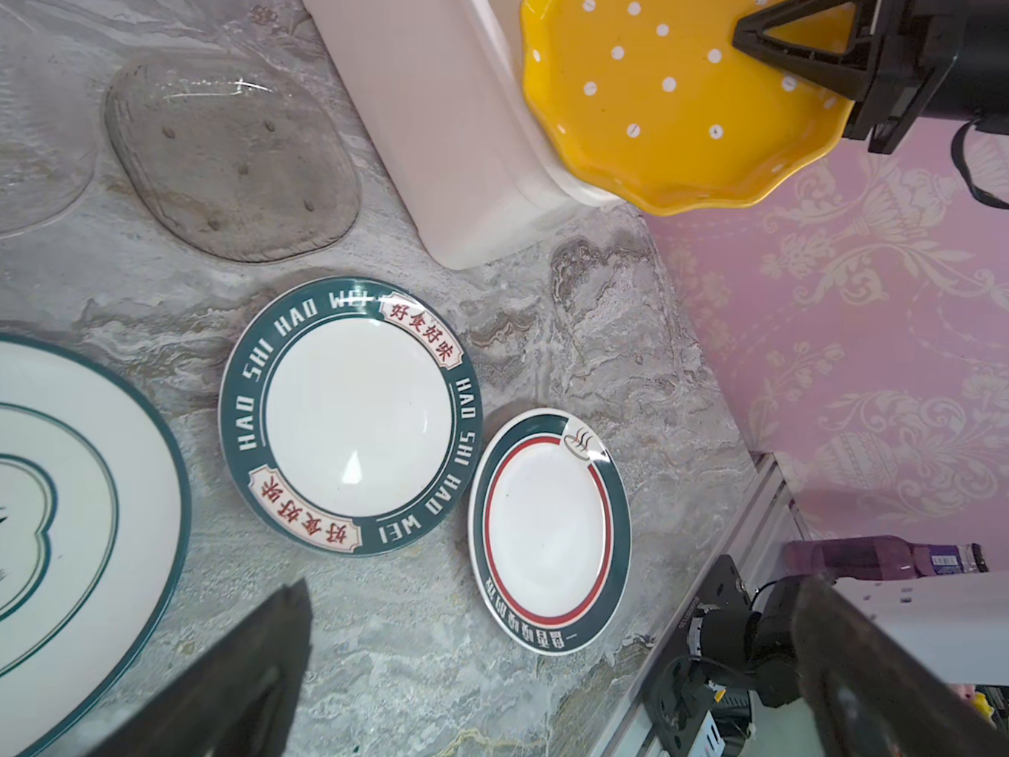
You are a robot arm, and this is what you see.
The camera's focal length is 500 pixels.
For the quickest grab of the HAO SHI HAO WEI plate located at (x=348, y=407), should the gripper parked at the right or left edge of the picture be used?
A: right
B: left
B
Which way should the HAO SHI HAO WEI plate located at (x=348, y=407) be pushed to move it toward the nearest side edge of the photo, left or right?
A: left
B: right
A
